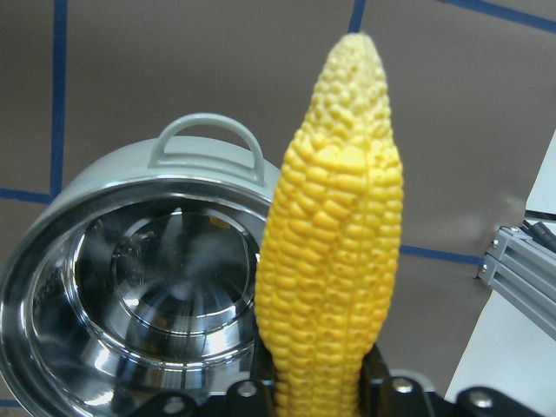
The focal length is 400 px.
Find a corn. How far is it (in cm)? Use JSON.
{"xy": [327, 267], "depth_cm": 11.6}
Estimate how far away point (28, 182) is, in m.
0.358
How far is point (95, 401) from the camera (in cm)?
31.5
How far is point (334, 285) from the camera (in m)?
0.116
